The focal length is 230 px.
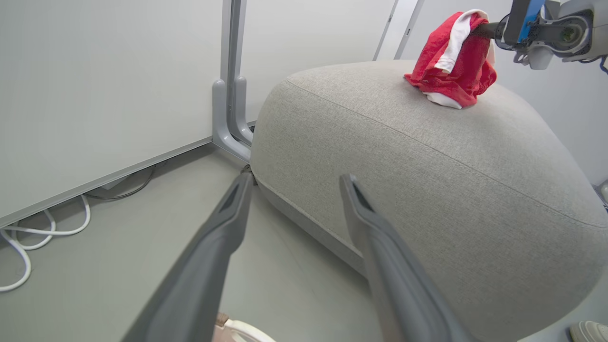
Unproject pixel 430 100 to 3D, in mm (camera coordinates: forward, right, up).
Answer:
(377, 210, 104)

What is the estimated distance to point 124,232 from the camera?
0.468 meters

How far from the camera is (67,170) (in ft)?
1.333

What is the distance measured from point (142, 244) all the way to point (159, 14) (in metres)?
0.441

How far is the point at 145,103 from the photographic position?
0.469 m

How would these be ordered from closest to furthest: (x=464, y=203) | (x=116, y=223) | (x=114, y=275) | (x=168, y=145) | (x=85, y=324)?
(x=464, y=203) → (x=85, y=324) → (x=114, y=275) → (x=116, y=223) → (x=168, y=145)

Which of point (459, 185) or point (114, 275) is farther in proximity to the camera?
point (114, 275)

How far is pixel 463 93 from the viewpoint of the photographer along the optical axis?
0.362 m

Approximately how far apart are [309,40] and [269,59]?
0.204 metres

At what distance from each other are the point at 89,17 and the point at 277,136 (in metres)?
0.340

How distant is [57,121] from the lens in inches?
14.22

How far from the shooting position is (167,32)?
0.438 meters

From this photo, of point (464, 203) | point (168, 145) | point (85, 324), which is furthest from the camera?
point (168, 145)

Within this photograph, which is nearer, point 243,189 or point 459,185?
point 243,189

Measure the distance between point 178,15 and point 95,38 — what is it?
15.3cm

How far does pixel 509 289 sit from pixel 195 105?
2.205 ft

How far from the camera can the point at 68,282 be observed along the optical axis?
0.373 meters

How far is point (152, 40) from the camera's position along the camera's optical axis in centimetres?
42.3

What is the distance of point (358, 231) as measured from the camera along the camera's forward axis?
3.04 inches

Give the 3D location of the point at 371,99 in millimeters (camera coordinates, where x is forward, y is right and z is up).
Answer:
(361, 107, 100)

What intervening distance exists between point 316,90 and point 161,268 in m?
0.433

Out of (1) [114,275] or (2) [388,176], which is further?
(1) [114,275]

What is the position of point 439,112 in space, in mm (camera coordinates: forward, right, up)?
(348, 207, 78)
